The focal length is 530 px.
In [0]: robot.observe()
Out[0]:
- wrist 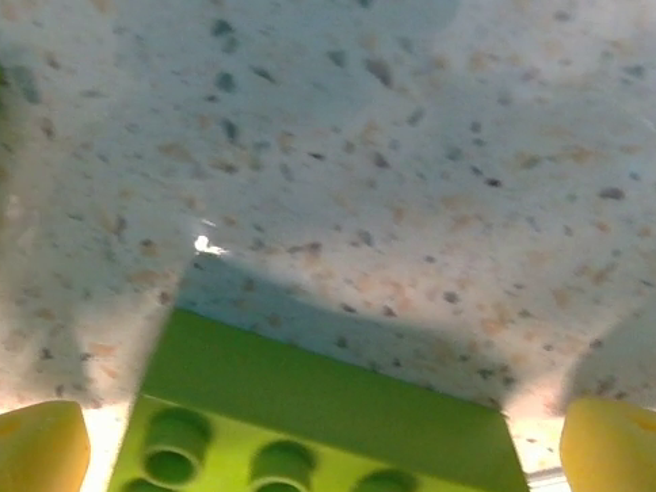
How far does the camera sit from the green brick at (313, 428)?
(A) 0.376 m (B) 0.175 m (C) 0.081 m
C
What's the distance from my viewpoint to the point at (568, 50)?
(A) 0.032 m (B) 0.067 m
B
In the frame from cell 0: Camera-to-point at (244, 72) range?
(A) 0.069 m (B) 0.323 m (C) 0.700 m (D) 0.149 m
A
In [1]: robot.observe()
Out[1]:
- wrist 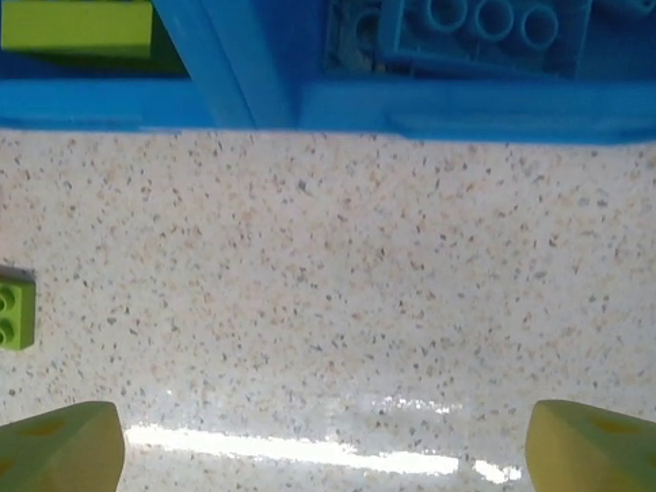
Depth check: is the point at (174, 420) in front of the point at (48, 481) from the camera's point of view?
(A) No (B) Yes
A
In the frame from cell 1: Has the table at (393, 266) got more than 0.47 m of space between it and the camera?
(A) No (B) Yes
A
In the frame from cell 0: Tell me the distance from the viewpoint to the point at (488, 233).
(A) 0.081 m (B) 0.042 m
A
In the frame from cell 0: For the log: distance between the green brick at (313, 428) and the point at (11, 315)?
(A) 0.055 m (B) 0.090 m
A
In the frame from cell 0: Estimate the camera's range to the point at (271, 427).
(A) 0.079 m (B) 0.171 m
A
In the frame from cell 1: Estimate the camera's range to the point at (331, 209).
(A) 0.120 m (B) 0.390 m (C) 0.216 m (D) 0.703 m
C
